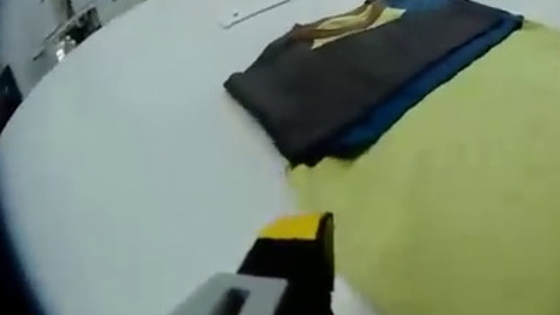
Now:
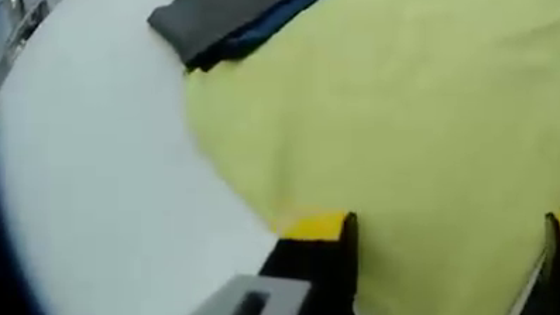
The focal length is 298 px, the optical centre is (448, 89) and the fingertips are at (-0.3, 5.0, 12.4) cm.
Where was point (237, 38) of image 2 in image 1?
[348, 138]
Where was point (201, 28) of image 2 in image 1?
[299, 116]
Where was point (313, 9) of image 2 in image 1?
[421, 106]
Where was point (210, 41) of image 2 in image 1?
[315, 136]
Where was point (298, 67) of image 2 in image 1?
[418, 176]
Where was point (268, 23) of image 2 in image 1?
[377, 121]
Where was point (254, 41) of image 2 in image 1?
[365, 142]
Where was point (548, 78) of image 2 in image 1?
out of view
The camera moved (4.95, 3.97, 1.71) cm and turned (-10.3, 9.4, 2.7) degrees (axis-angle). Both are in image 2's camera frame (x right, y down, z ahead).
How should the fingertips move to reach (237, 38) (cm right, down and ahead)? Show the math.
Same point in image 1: (348, 138)
Lens distortion: too large to triangulate
Depth by eye ≈ 17.6 cm
Right of the camera ≈ -15.4 cm
Down from the camera ≈ -3.7 cm
From the fingertips = (right, down, depth) - fingertips = (-15.4, -3.7, 17.6) - (-0.3, 5.0, 12.4) = (-15.1, -8.7, 5.2) cm
If I closed now, would that point be between the fingertips? no
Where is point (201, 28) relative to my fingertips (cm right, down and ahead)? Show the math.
Same point in image 1: (299, 116)
Lens distortion: too large to triangulate
Depth by eye ≈ 18.3 cm
Right of the camera ≈ -21.0 cm
Down from the camera ≈ -5.1 cm
From the fingertips = (right, down, depth) - fingertips = (-21.0, -5.1, 18.3) - (-0.3, 5.0, 12.4) = (-20.7, -10.1, 5.9) cm
If I closed now, would that point be between the fingertips? no
